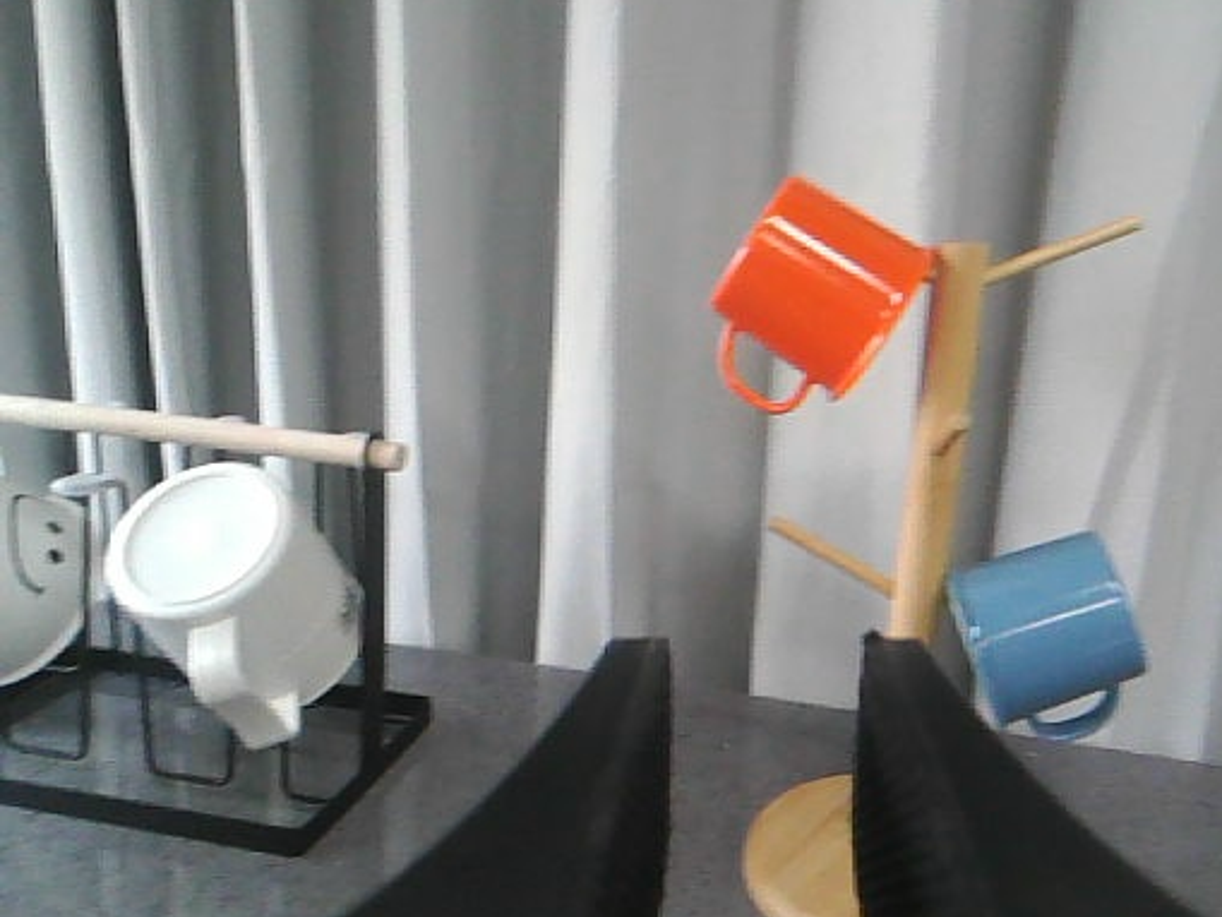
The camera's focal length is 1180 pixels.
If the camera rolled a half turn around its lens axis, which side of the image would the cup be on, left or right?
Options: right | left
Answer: left
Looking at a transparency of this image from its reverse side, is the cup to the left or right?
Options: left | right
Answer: left
